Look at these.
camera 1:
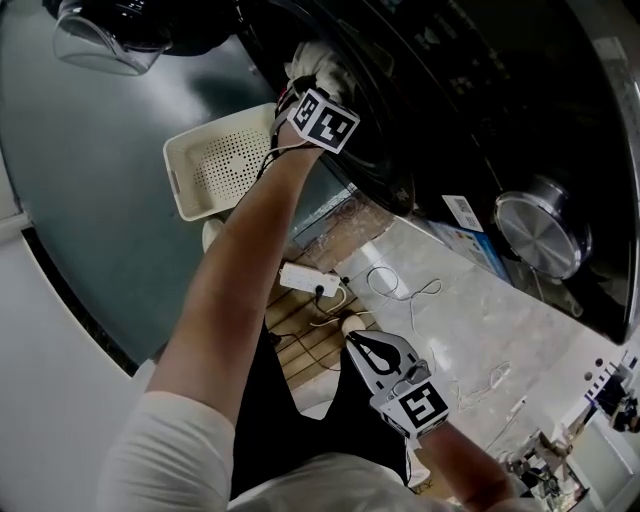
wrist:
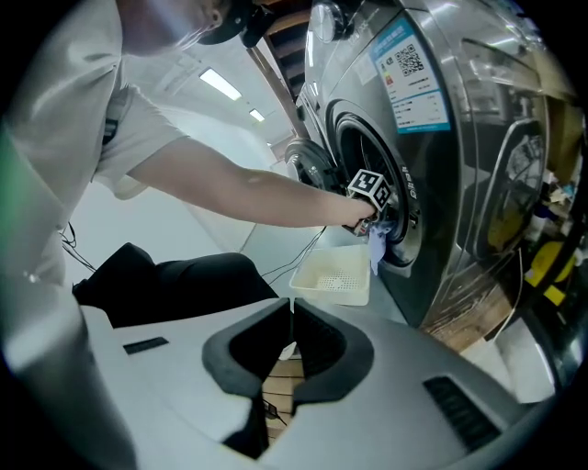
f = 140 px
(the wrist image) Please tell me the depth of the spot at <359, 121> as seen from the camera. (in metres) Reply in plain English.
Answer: That's 0.21 meters.
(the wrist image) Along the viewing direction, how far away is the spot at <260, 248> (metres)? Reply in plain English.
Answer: Its depth is about 1.47 meters.
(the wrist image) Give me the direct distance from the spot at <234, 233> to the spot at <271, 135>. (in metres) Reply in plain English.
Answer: Around 4.51 meters, point to point.
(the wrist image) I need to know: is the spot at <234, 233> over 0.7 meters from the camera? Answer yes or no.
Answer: Yes.
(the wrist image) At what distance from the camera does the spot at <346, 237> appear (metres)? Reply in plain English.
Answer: Depth: 0.98 meters.
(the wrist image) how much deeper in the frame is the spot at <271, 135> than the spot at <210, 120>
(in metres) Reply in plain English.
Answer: Around 2.49 meters, I think.
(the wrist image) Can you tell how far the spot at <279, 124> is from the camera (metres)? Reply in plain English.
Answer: It's roughly 4.11 meters from the lens.
